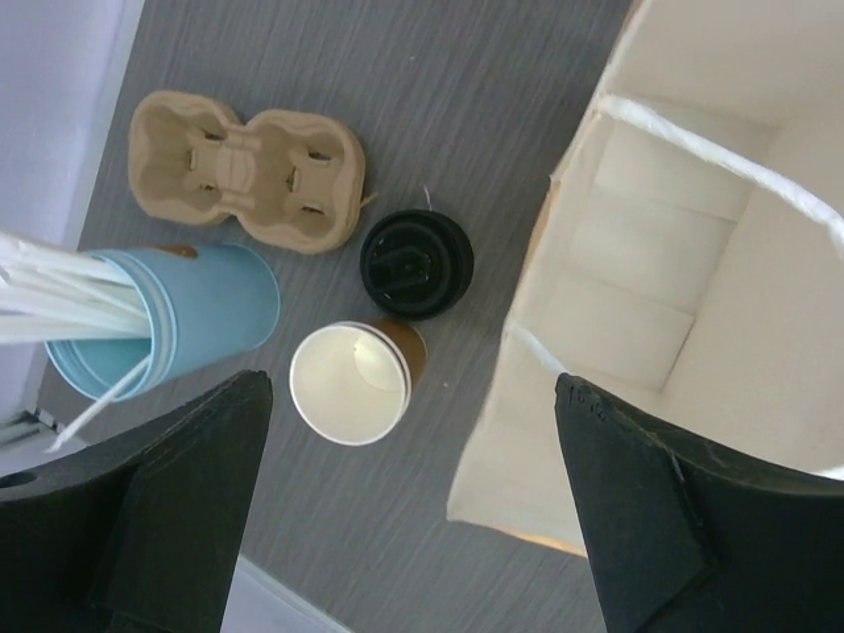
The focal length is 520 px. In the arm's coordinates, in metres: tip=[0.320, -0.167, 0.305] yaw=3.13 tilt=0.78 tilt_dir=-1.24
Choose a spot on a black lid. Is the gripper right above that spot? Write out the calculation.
Black lid: pixel (417, 260)
Going straight down, the gripper lands at: (526, 291)
Offset right in the image ≈ -0.079 m
Offset up in the image ≈ 0.026 m
Image right, in the arm's axes = (cos(yaw), sin(yaw)) = (cos(3.13), sin(3.13)) = (-1.000, 0.012)
Image up, in the arm's axes = (-sin(yaw), cos(yaw)) = (-0.012, -1.000)
Move = offset right × image right + offset up × image up = -0.079 × (-1.000, 0.012) + 0.026 × (-0.012, -1.000) = (0.079, -0.027) m
Target = tip + move = (0.320, -0.167) + (0.079, -0.027) = (0.399, -0.194) m
Length of the move = √(0.079² + (-0.027)²) = 0.083 m
Lined up (within 0.02 m)? 0.083 ≥ 0.02, so no
